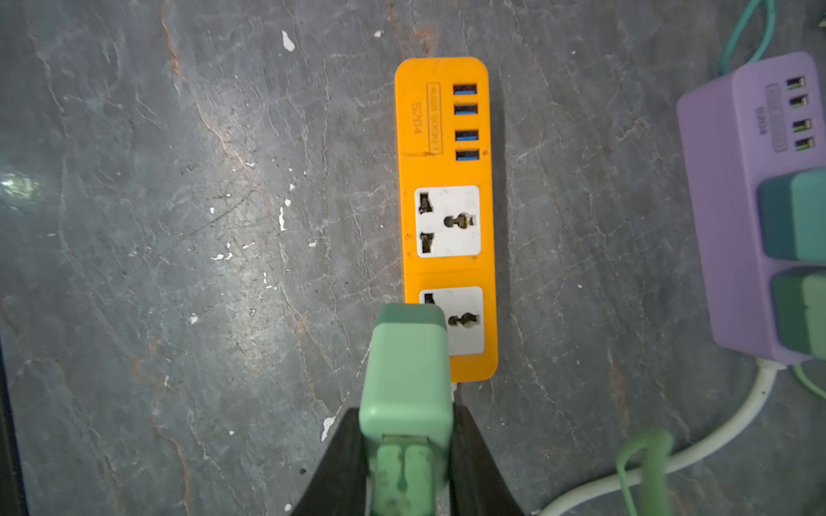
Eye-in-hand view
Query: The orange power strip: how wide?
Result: approx. 49 millimeters
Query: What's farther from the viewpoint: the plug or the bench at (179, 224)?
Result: the bench
